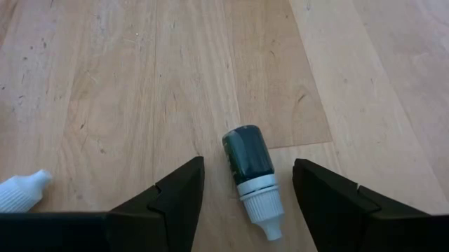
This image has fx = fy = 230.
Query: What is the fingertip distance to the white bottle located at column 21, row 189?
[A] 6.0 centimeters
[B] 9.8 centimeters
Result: [B]
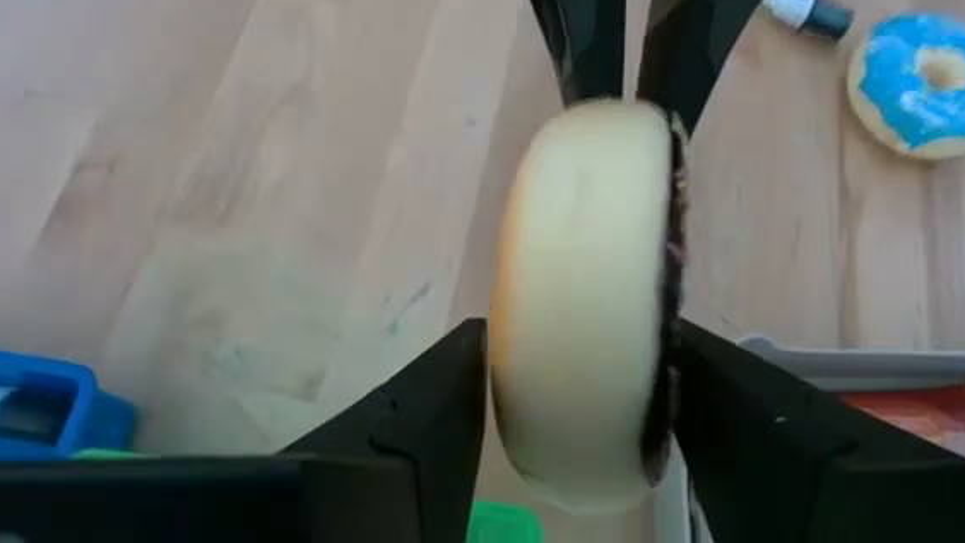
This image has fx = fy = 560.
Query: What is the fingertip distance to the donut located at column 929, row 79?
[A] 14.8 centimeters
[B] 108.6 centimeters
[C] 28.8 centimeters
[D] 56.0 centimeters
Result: [C]
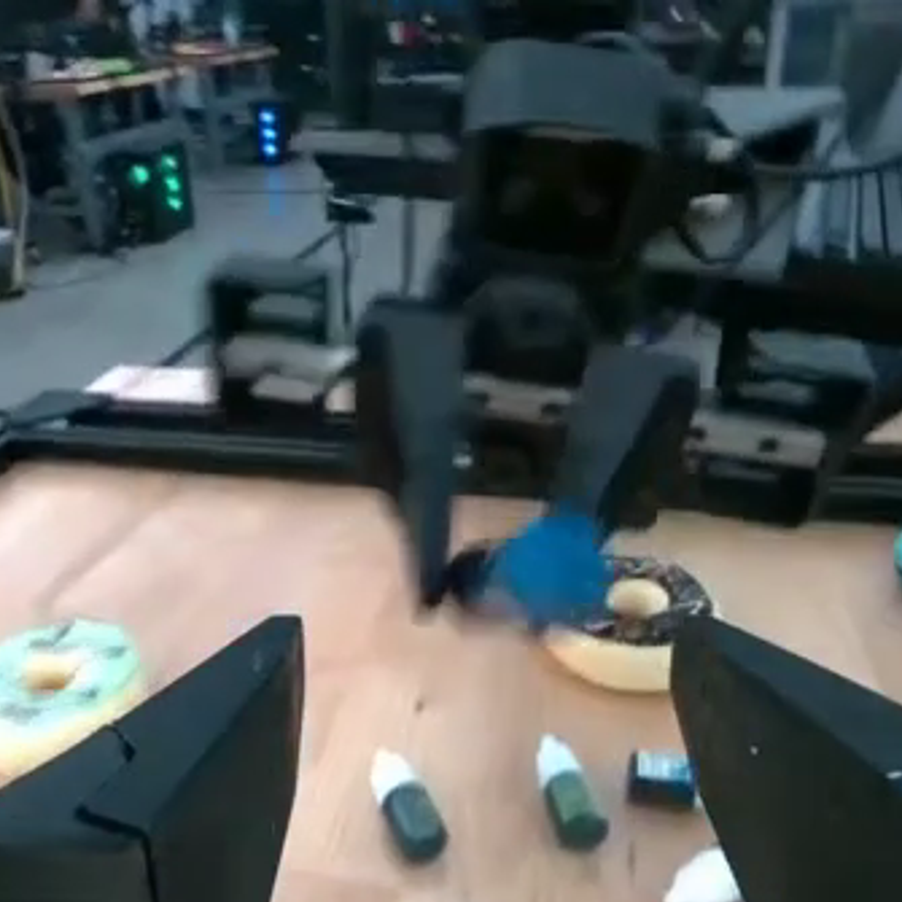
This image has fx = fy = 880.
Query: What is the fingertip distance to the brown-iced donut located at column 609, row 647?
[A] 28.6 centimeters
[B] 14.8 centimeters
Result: [A]
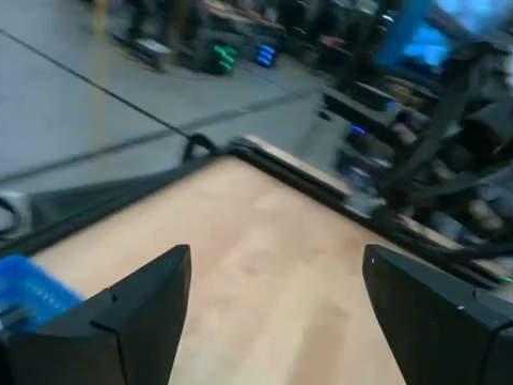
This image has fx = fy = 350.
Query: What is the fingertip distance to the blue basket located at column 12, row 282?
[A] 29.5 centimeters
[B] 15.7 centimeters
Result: [A]
